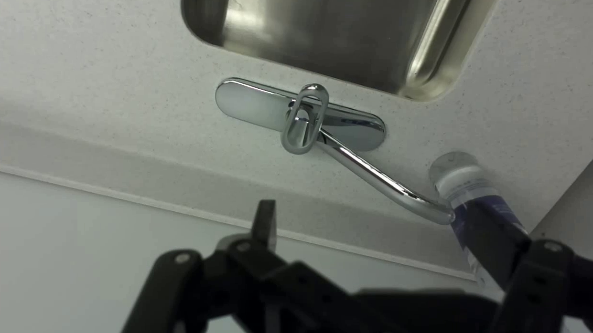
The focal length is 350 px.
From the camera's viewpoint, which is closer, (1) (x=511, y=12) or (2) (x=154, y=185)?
(1) (x=511, y=12)

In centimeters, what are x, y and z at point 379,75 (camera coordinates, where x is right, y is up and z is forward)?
(14.6, 16.2, 61.8)

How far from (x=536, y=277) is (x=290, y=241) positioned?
43.0cm

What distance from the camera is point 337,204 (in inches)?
23.33

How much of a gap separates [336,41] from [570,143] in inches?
15.46

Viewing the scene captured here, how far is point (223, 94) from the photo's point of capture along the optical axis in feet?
1.63

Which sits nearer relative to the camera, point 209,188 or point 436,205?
point 436,205

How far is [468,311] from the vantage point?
0.292ft

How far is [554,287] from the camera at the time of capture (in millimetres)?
88

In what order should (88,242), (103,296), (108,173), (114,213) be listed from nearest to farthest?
1. (103,296)
2. (88,242)
3. (114,213)
4. (108,173)

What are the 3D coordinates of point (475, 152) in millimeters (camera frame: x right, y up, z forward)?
(274, 22, 533)

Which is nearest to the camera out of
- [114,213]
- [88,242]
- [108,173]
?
[88,242]

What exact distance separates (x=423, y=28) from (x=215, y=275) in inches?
22.91

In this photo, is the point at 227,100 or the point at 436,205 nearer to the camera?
the point at 436,205

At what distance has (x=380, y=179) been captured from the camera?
0.43 m

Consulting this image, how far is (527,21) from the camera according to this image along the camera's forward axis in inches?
17.12

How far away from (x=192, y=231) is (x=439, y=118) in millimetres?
383

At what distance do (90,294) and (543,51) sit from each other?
2.009 ft

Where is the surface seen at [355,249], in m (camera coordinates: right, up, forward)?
(0.088, -0.123, 0.517)

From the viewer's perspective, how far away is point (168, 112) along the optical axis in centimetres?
52.1

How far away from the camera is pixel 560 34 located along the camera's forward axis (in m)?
0.44

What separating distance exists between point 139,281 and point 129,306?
31mm

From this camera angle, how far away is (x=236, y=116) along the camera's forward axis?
51.3 cm
